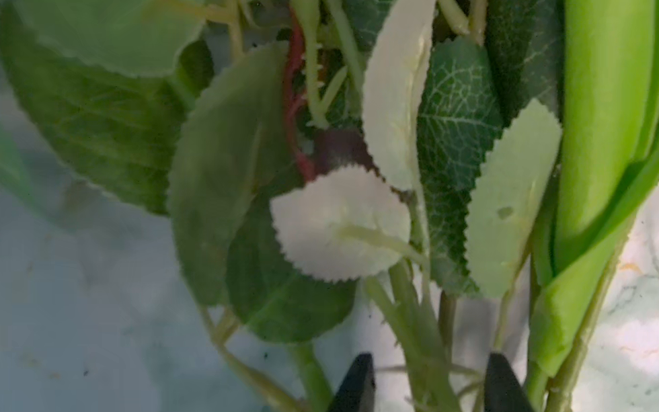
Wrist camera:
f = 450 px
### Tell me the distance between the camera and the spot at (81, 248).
The spot at (81, 248) sits about 12.5 centimeters away.

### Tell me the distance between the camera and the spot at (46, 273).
The spot at (46, 273) sits about 12.4 centimeters away.

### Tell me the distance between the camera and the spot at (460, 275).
The spot at (460, 275) sits about 9.2 centimeters away.

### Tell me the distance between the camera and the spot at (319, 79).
The spot at (319, 79) sits about 9.3 centimeters away.

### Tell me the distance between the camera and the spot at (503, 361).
The spot at (503, 361) sits about 9.0 centimeters away.

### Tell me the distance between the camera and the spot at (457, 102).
The spot at (457, 102) sits about 8.5 centimeters away.

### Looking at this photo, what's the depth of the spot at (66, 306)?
About 12.5 centimeters from the camera.

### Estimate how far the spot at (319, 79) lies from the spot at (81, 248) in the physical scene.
Approximately 7.2 centimeters.

